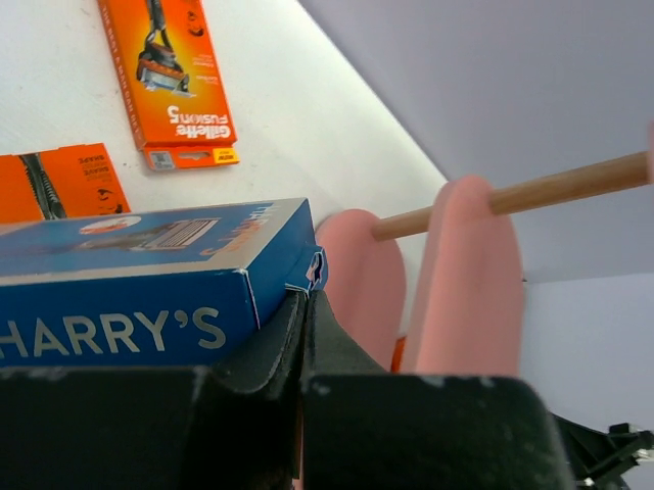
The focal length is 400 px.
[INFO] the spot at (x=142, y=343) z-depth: 11.5 cm
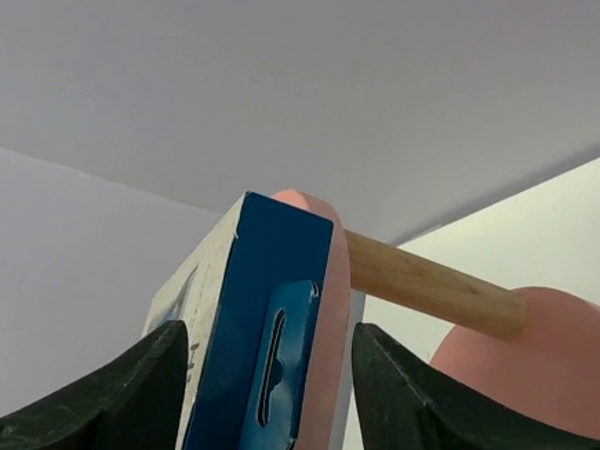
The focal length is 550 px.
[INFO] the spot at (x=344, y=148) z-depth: 66.0 cm
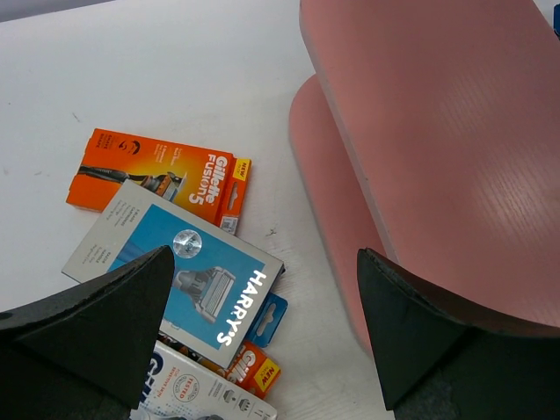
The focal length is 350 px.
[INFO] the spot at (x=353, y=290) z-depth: 36.3 cm
